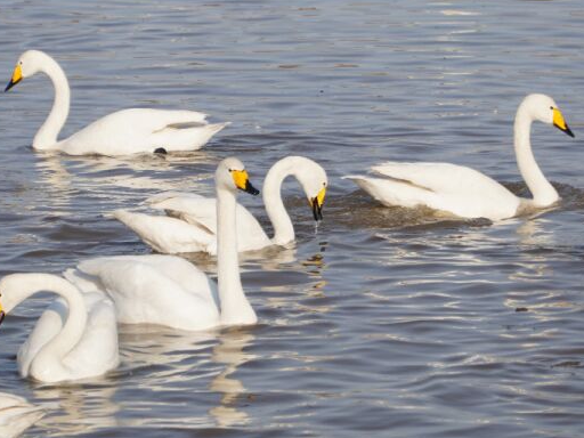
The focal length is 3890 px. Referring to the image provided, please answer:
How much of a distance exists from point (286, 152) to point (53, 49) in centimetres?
582

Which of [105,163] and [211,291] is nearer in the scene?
[211,291]

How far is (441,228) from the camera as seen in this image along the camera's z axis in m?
19.2

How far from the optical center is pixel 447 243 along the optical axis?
1870 cm

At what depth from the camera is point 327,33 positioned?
27556 millimetres

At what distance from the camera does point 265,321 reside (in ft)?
53.0

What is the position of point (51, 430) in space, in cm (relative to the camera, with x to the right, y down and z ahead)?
(-83, 73, 1343)

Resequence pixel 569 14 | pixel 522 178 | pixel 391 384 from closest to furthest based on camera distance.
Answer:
pixel 391 384 → pixel 522 178 → pixel 569 14

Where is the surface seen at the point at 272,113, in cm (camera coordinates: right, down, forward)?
(-12, -63, 2323)

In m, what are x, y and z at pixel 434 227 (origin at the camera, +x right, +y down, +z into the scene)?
(0.70, 0.04, 19.14)

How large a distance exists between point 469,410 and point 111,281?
2883mm

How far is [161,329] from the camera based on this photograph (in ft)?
52.6

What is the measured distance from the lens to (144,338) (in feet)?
52.0

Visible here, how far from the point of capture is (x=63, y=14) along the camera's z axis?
95.8 feet

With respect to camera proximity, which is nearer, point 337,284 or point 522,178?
point 337,284

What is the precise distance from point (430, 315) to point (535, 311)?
0.47 metres

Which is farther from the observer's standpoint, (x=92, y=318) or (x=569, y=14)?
(x=569, y=14)

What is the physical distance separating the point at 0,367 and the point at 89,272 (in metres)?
1.58

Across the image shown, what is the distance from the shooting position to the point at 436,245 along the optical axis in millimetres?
18593

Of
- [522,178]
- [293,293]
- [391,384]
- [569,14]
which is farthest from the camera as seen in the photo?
[569,14]

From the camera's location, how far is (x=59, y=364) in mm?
14453

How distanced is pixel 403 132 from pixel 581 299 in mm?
5757

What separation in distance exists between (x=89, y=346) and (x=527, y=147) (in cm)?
596
